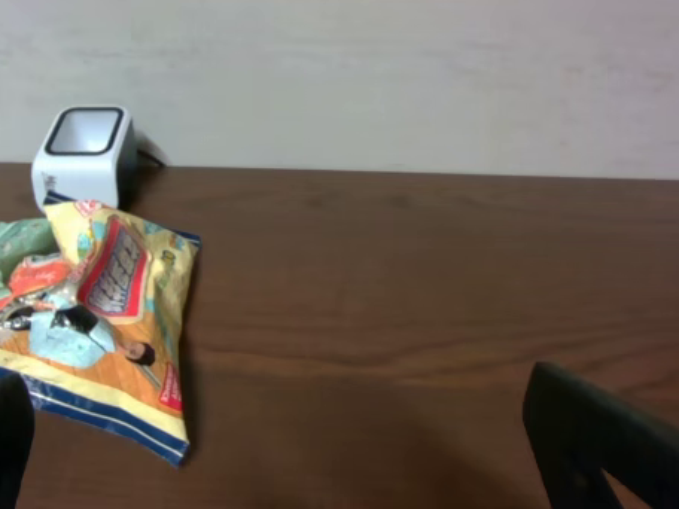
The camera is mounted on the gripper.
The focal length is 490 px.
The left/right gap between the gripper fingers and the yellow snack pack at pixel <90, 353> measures 4 in to the left.
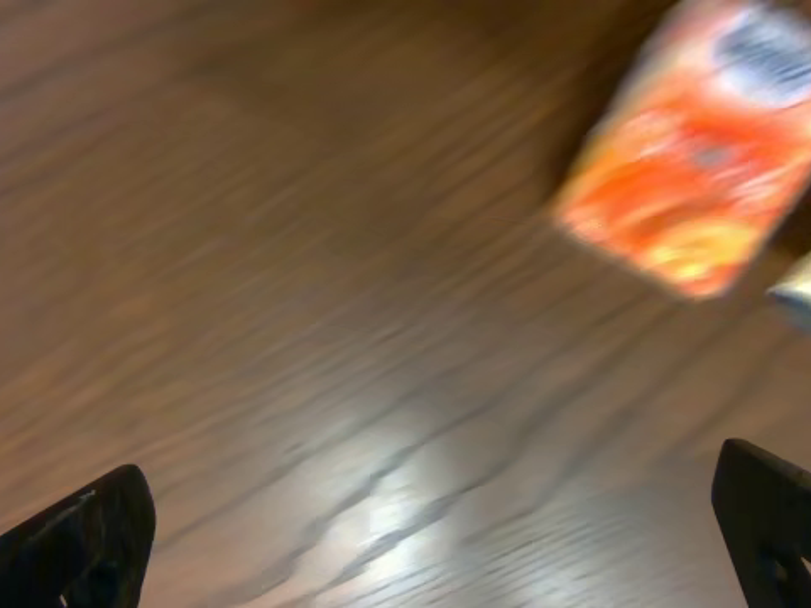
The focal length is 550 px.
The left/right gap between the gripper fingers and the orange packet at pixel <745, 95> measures 4 in to the right.
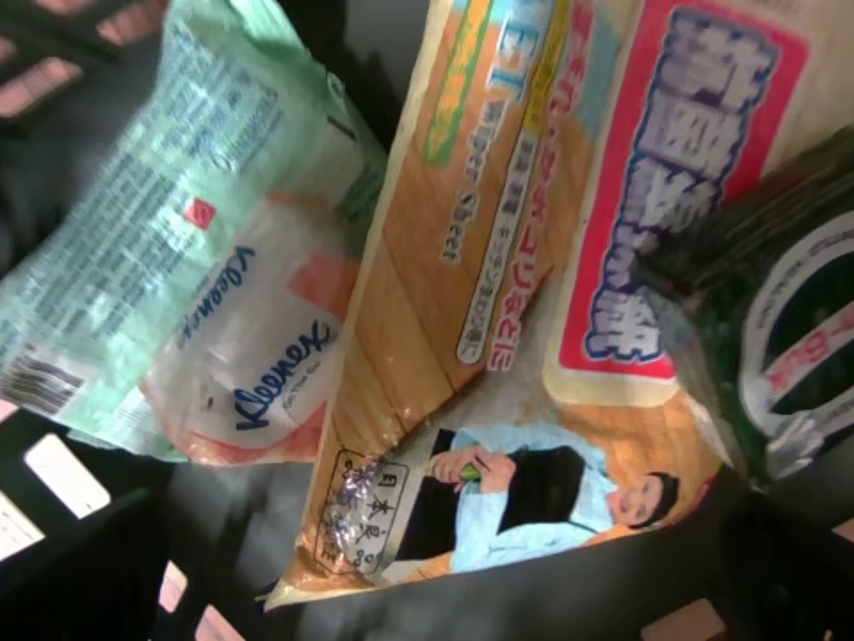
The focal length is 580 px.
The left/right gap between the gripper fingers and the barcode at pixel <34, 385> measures 4 in to the left.
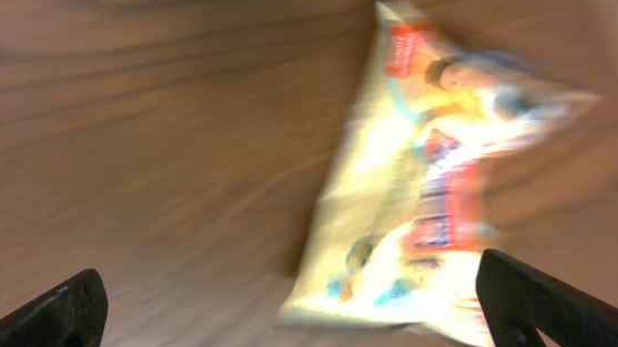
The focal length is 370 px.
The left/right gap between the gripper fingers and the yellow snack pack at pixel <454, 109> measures 5 in to the right.
